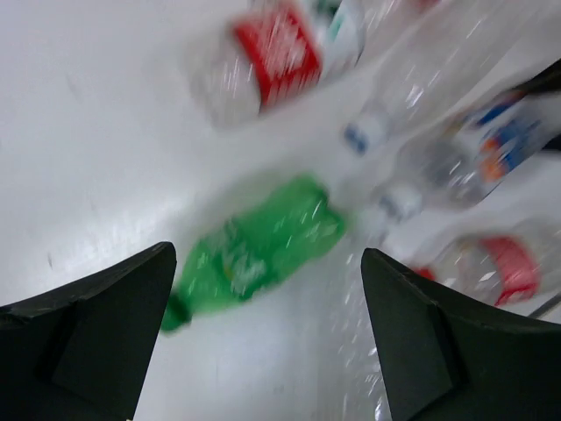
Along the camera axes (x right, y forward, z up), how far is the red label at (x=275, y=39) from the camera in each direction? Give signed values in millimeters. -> [-3, 240, 122]
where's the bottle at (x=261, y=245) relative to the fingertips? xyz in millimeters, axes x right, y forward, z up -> [-7, 95, -6]
